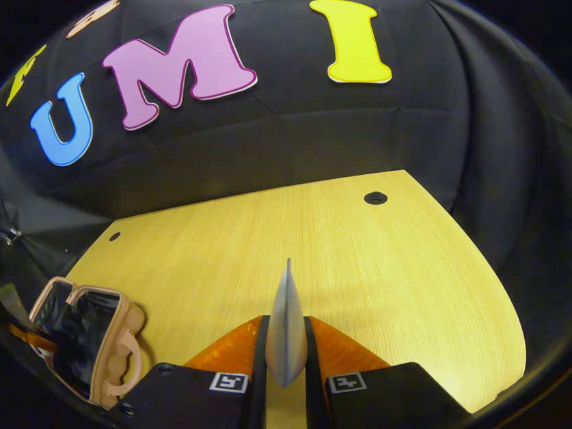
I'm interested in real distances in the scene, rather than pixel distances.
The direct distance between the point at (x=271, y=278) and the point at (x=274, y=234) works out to 12.0 cm.
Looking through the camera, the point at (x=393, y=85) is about 38.7 cm away.
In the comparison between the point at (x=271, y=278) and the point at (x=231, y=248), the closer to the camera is the point at (x=271, y=278).
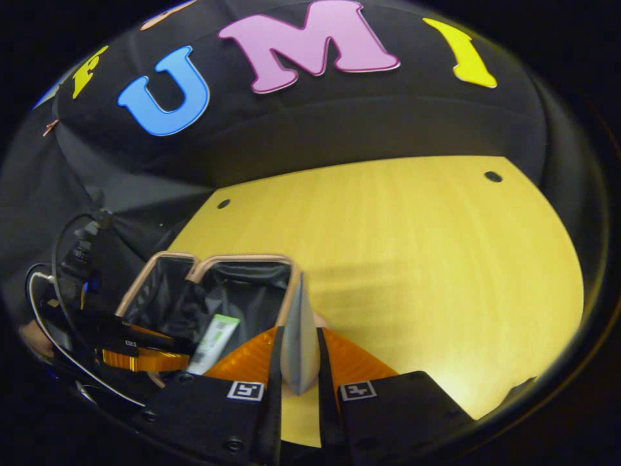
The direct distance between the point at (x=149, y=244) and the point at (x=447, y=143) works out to 111.4 cm.
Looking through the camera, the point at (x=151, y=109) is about 35.9 cm away.
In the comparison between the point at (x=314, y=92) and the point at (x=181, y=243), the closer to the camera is the point at (x=314, y=92).
